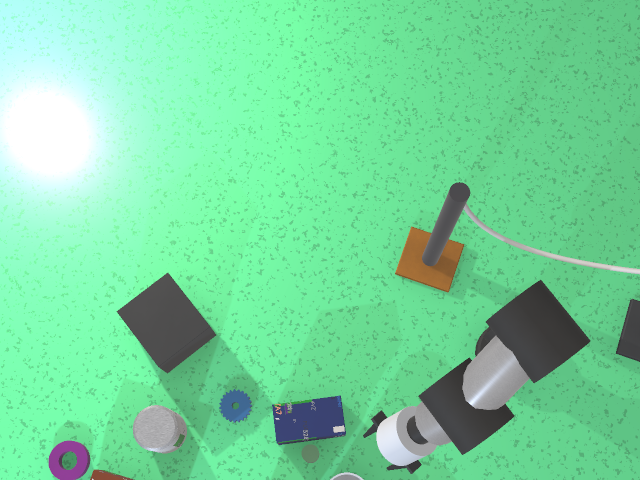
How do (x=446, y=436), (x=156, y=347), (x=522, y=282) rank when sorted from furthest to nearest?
(x=522, y=282)
(x=156, y=347)
(x=446, y=436)

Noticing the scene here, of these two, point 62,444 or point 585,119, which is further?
point 585,119

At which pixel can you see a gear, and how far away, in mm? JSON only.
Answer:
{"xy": [229, 403], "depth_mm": 1579}

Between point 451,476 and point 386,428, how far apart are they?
35.8 centimetres

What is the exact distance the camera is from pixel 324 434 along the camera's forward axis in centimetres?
150.2

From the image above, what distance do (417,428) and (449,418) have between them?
0.095 metres

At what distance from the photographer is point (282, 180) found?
1.704 meters

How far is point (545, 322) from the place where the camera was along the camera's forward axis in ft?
3.450

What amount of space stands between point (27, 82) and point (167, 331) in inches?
23.71

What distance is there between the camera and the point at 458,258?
1646 mm

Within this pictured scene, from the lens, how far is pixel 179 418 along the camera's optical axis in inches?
60.17

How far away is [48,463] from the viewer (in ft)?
5.087

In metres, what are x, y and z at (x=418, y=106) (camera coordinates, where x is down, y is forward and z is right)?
(-0.258, 1.743, 0.190)

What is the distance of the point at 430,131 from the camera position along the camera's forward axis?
1.729 metres

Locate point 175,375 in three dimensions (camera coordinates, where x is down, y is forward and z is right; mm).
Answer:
(242, 1608, -258)

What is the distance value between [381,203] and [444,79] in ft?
0.930

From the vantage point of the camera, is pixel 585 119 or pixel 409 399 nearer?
pixel 409 399

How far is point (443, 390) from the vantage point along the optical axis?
1.136 meters
